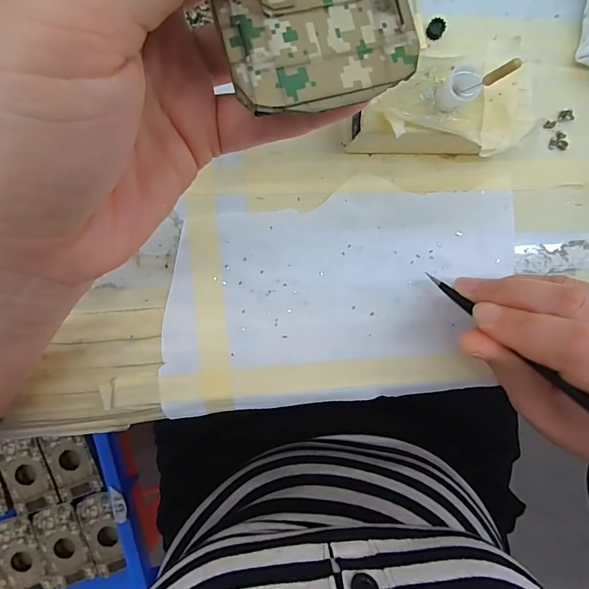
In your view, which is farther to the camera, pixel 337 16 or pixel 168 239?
pixel 168 239

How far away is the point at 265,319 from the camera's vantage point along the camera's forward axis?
0.211 meters

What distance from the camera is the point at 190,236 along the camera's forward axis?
0.205m

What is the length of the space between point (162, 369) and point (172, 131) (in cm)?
12.1

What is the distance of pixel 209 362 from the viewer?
20.8 centimetres

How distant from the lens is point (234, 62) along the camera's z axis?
10.0 centimetres

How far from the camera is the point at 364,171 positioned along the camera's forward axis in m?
0.208

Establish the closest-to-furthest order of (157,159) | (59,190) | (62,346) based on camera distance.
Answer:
(59,190) < (157,159) < (62,346)

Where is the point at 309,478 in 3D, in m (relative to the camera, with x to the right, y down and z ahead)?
(0.011, 0.135, 0.296)

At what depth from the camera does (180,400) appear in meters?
0.211

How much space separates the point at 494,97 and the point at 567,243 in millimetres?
95

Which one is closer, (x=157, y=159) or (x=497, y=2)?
(x=157, y=159)

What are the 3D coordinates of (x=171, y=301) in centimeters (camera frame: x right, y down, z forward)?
(-6.3, 0.3, 20.7)

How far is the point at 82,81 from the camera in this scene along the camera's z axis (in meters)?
0.080

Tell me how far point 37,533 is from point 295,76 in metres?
0.596

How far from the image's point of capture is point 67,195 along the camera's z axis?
95mm

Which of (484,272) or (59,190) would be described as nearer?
(59,190)

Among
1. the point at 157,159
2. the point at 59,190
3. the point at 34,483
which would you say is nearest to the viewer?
the point at 59,190

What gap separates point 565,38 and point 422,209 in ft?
0.387

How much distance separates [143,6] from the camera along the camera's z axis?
8.2 cm

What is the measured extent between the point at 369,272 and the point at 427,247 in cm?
3.4

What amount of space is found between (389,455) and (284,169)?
242 mm

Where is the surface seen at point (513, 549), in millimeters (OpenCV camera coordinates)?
(220, 256, 404)
